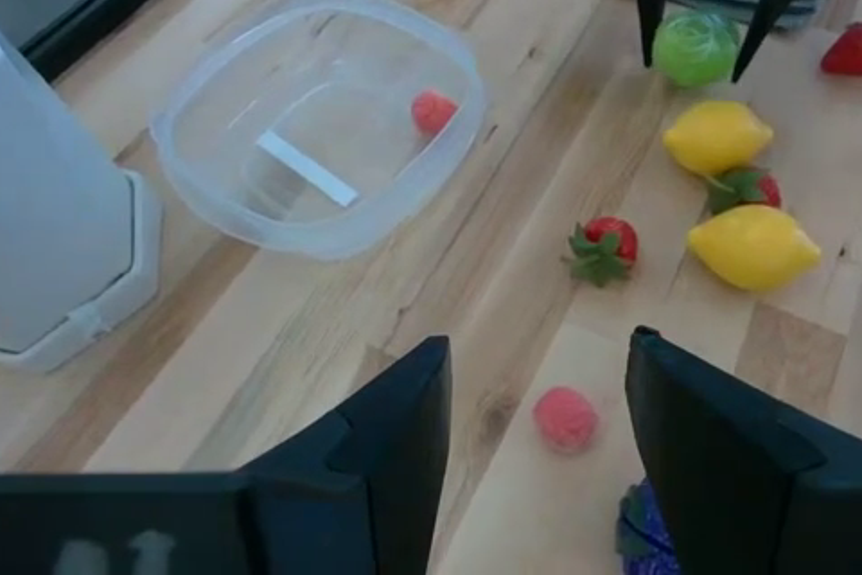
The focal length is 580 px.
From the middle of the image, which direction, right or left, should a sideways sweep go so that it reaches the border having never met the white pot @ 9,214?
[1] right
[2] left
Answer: 1
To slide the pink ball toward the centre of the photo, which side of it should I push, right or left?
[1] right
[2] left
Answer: 1
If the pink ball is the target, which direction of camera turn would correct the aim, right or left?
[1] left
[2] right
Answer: 2
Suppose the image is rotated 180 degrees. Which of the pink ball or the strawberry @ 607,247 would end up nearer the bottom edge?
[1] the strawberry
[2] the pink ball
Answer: 1
